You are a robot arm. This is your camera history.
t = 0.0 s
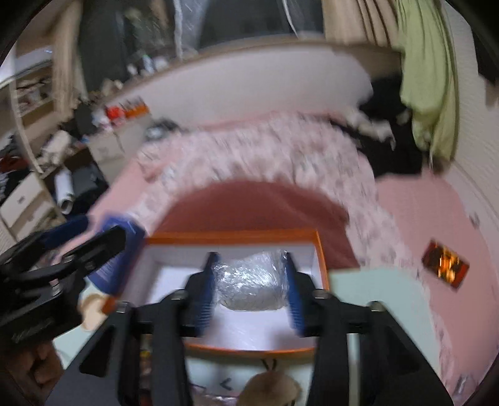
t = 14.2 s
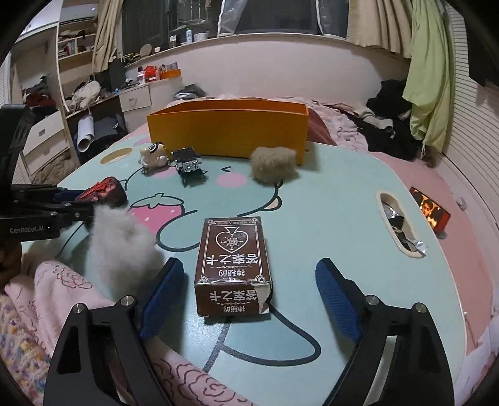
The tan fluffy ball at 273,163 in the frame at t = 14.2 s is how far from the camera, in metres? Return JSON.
{"value_m": 0.189}

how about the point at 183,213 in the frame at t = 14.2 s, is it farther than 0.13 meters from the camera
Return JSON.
{"value": true}

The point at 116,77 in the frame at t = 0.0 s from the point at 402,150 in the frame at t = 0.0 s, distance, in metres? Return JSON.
{"value_m": 2.096}

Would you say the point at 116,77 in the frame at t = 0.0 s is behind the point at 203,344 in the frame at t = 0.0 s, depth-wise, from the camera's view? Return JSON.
{"value": true}

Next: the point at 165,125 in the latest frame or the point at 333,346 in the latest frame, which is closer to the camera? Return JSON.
{"value": "point at 333,346 in the latest frame"}

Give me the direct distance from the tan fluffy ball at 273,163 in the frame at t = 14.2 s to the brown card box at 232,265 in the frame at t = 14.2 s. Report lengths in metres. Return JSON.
{"value_m": 0.125}

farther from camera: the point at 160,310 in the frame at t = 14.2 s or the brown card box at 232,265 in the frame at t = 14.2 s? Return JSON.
{"value": "brown card box at 232,265 in the frame at t = 14.2 s"}

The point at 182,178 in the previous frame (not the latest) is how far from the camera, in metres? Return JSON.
{"value_m": 0.637}

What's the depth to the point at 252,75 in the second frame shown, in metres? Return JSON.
{"value_m": 1.154}

